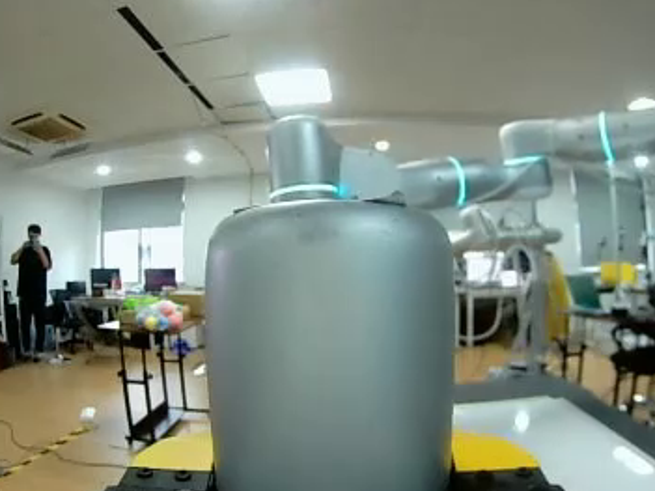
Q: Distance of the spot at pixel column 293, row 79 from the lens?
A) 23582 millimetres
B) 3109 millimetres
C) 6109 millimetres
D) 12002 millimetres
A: B
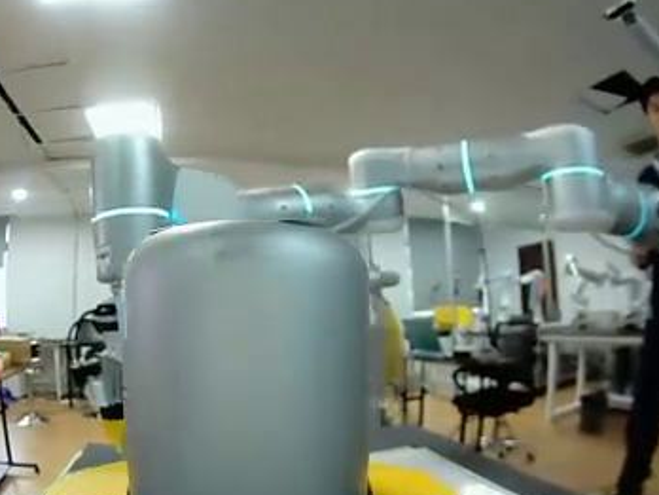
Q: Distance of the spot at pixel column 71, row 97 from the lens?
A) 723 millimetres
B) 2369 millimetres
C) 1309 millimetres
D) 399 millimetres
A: B
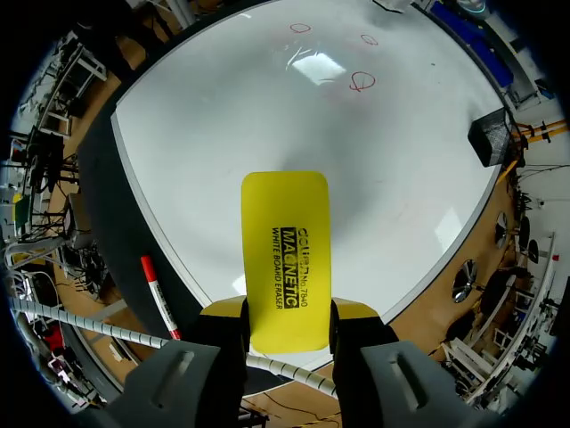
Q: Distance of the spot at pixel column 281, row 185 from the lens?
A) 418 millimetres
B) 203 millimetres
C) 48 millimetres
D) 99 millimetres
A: D
